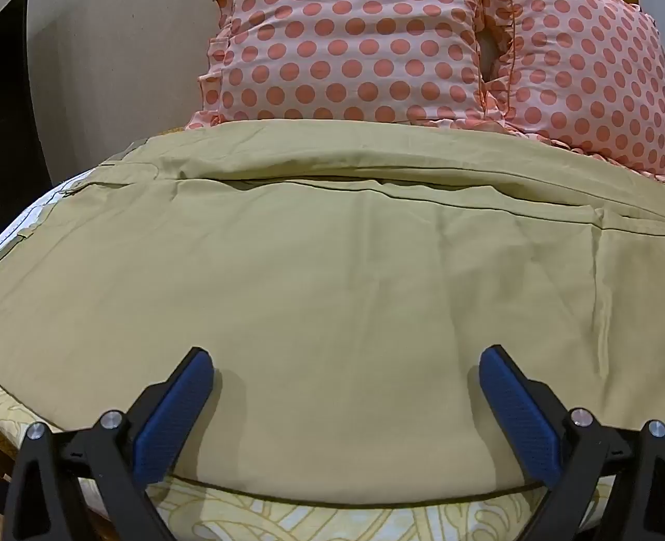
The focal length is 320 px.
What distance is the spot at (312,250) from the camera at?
6.9 inches
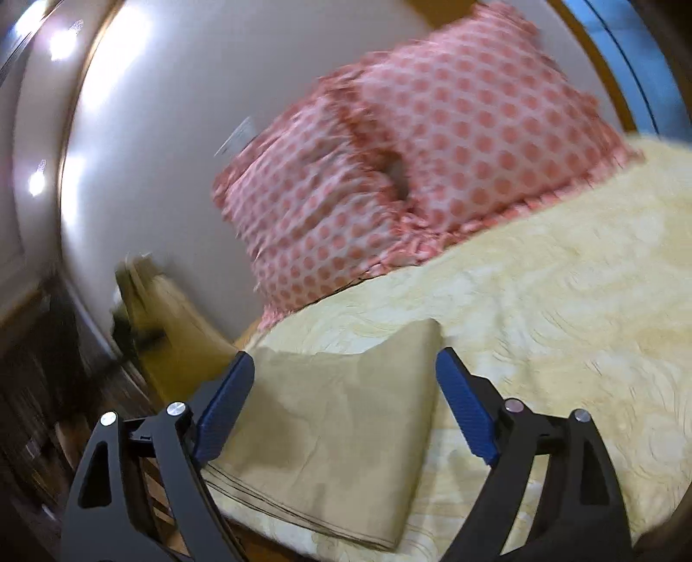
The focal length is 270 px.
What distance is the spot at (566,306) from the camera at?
6.0 inches
